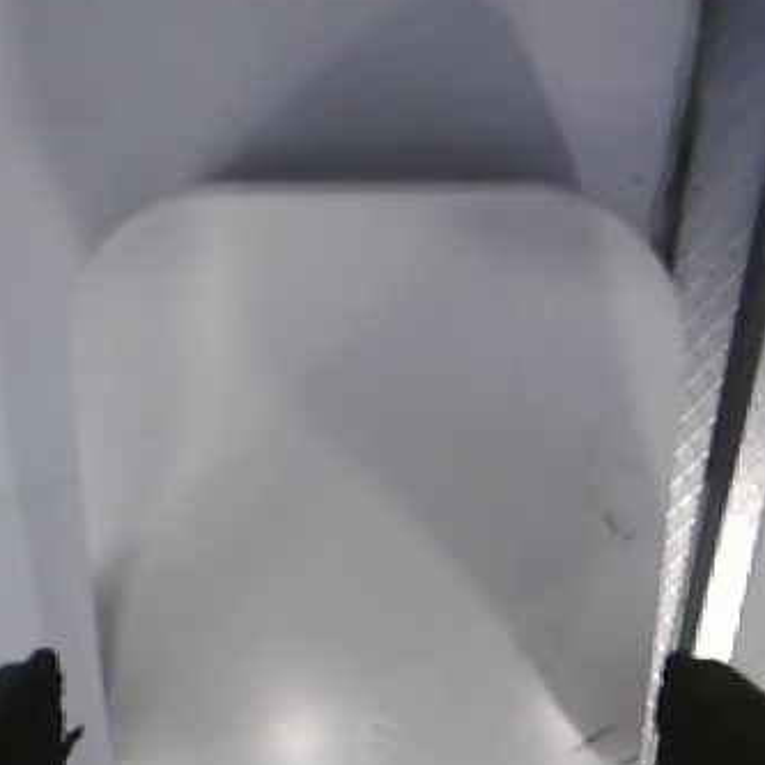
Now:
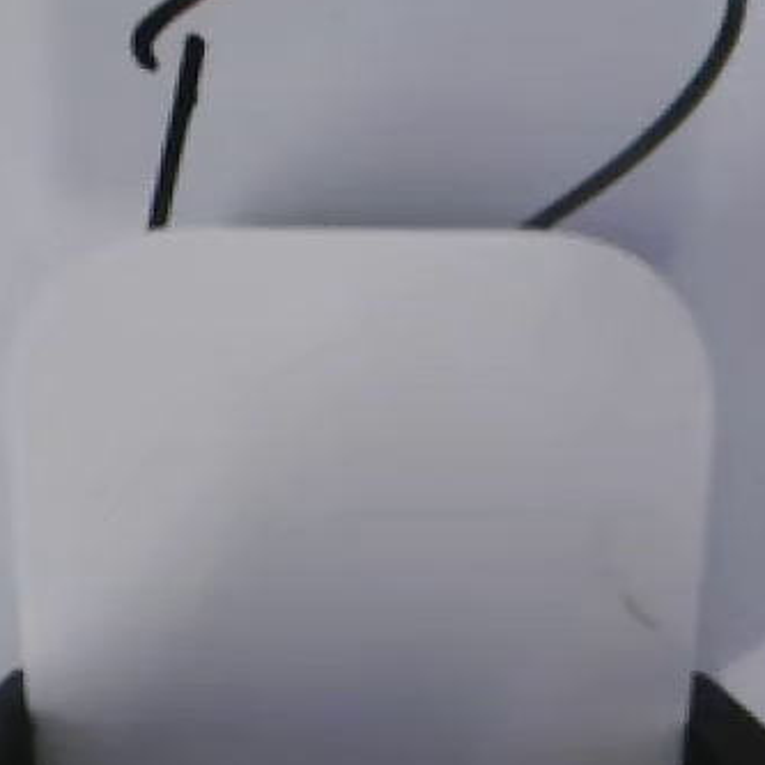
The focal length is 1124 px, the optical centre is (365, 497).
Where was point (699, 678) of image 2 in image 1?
on the gripper
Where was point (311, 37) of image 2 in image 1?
out of view
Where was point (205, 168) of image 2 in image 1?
out of view
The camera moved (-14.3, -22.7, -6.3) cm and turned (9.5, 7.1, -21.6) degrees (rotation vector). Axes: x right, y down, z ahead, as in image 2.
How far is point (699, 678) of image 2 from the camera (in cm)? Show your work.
In image 1: it moves with the camera, so can't triangulate
Estimated depth ~ 11.0 cm
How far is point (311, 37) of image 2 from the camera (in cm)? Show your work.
In image 1: out of view, so can't triangulate
Estimated depth ~ 12.2 cm
